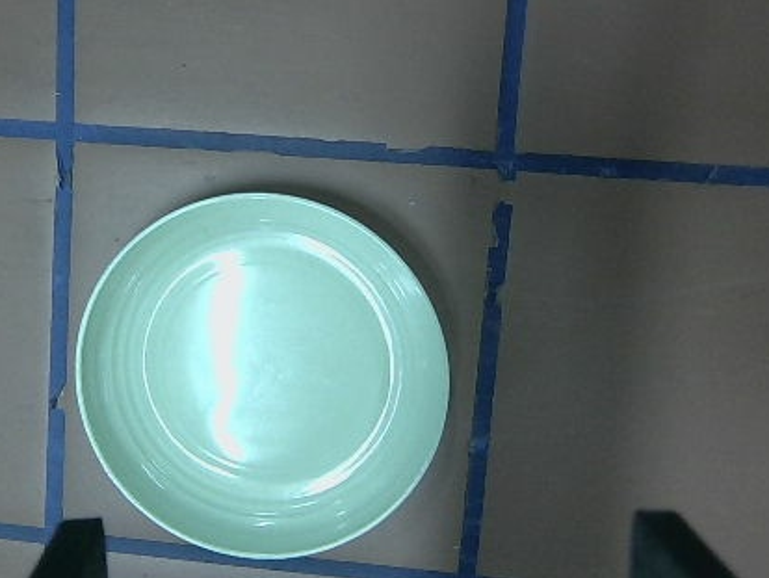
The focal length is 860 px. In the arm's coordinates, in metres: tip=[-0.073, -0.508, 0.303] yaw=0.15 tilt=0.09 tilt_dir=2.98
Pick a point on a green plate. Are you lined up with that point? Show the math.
Green plate: pixel (260, 374)
Going straight down, the gripper lands at: (373, 281)
Offset right in the picture ≈ -0.065 m
Offset up in the picture ≈ -0.053 m
Picture right, in the arm's axes = (cos(yaw), sin(yaw)) = (cos(0.15), sin(0.15)) = (0.989, 0.149)
Picture up, in the arm's axes = (-sin(yaw), cos(yaw)) = (-0.149, 0.989)
Move = offset right * picture right + offset up * picture up = -0.065 * (0.989, 0.149) + (-0.053) * (-0.149, 0.989) = (-0.056, -0.062) m
Target = tip + move = (-0.073, -0.508) + (-0.056, -0.062) = (-0.129, -0.570) m
Length of the move = sqrt((-0.056)^2 + (-0.062)^2) = 0.084 m
Lined up (within 0.02 m)? 0.084 >= 0.02, so no
